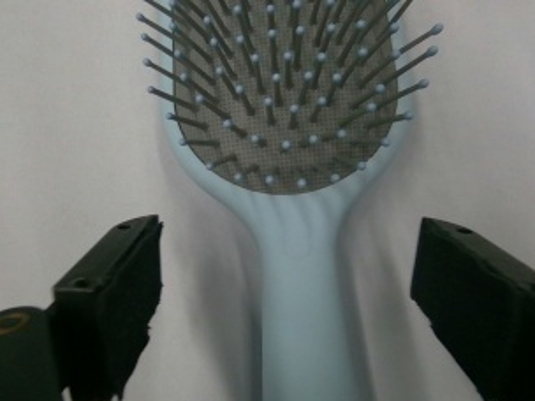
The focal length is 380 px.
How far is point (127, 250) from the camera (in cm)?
7.5
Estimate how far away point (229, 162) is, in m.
0.09
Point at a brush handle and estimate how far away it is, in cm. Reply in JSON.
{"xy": [314, 393], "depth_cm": 8.0}
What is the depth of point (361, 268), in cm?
11.7
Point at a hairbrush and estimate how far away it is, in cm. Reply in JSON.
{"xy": [287, 88], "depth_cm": 9.0}
